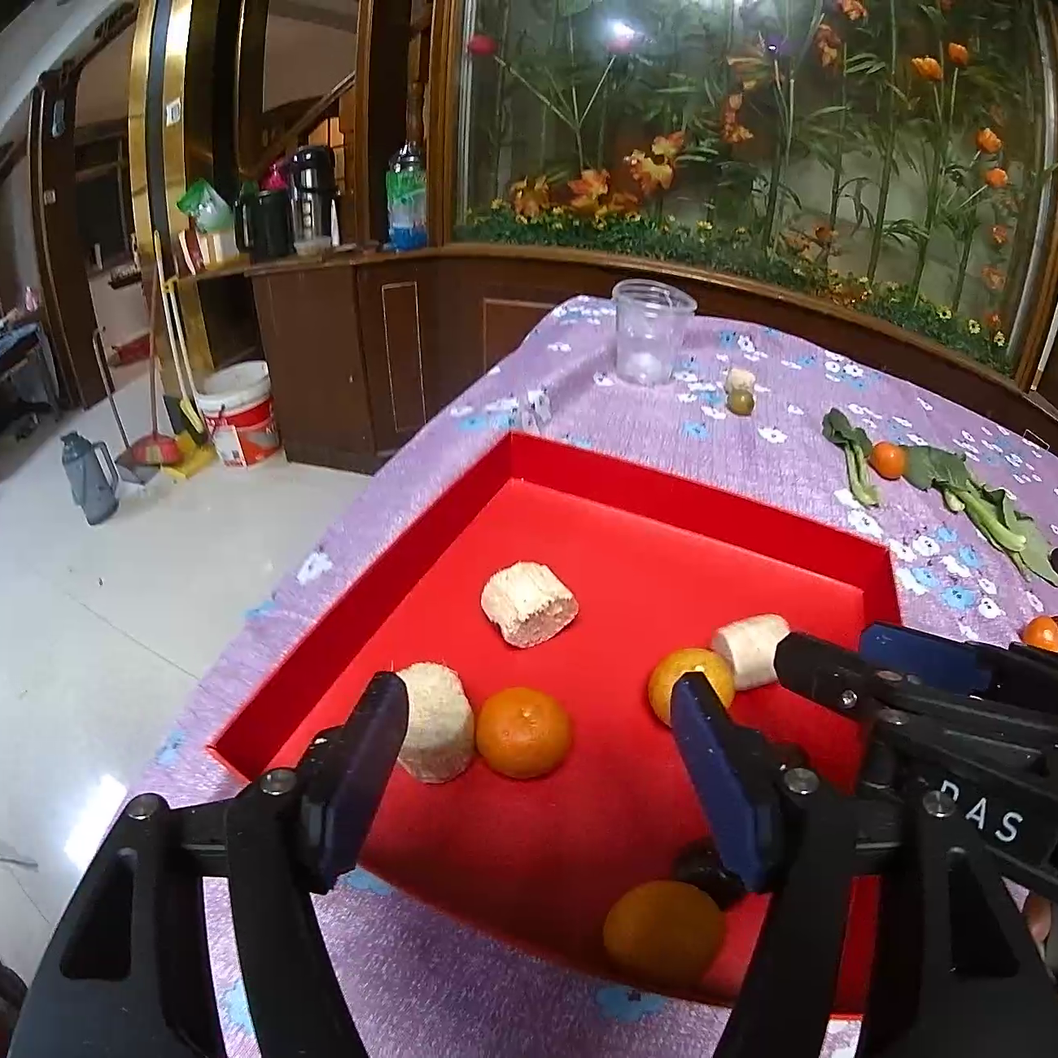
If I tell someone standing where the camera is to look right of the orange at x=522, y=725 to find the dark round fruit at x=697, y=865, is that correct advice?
yes
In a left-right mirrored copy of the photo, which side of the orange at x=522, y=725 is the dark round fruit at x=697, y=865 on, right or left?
left
